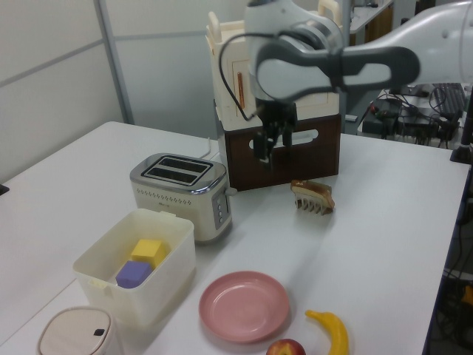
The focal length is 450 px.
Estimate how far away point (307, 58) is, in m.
0.681
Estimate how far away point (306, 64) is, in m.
0.683
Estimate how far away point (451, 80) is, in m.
0.640
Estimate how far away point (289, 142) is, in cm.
102.7
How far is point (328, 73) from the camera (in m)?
0.672
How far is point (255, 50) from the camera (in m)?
0.815
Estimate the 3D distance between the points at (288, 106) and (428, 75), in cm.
31.8
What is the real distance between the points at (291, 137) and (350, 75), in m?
0.367
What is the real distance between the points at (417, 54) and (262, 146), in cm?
37.3
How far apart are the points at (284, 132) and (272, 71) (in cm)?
31.9
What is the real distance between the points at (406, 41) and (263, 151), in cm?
37.7
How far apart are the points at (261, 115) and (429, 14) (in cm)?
37.4
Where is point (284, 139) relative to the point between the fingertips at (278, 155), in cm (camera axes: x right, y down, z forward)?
1.7, -3.8, 1.9
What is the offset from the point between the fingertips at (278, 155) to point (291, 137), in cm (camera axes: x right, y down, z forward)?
3.1, -4.0, 0.7
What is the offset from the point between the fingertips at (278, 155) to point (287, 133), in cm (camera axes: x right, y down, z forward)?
2.2, -5.0, 0.3
